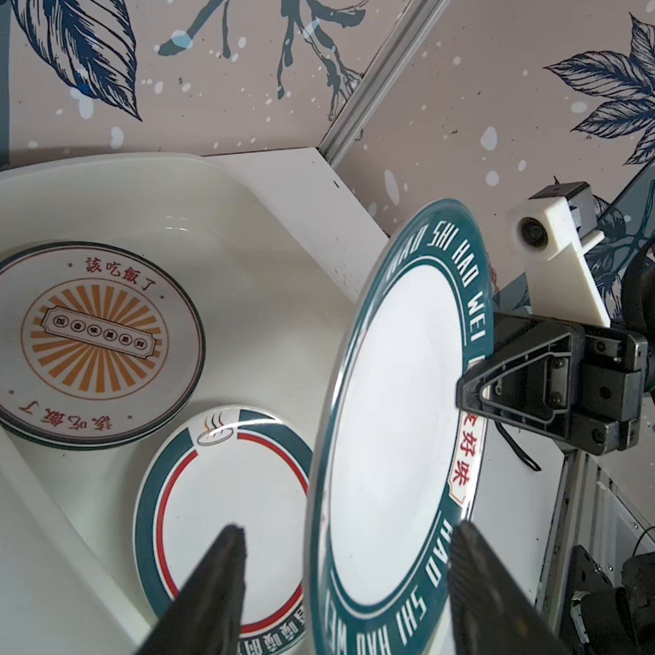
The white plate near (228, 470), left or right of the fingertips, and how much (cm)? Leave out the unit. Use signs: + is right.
-10.3
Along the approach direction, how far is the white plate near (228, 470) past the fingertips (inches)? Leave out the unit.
8.3
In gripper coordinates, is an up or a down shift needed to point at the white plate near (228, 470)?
down
